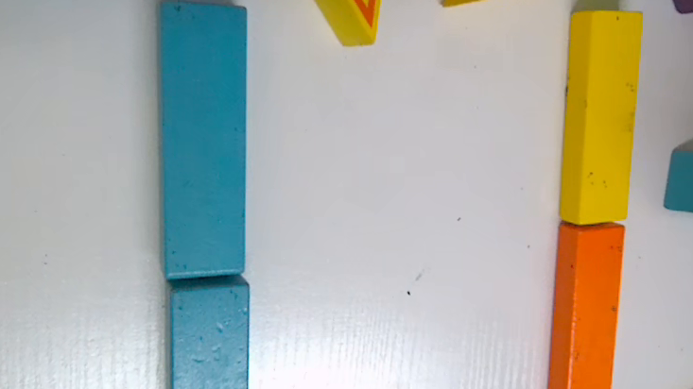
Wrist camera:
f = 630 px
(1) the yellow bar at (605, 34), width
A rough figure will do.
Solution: Approximately 3 centimetres.
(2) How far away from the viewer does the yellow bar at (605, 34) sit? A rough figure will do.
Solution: I'd estimate 28 centimetres.
